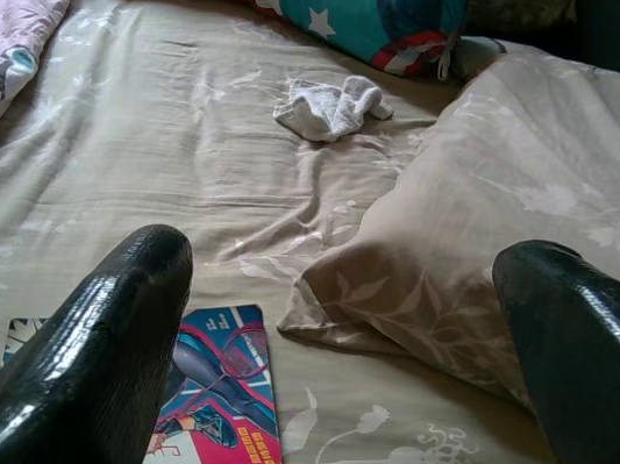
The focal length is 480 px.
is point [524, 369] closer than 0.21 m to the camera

yes

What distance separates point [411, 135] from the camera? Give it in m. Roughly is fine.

0.75

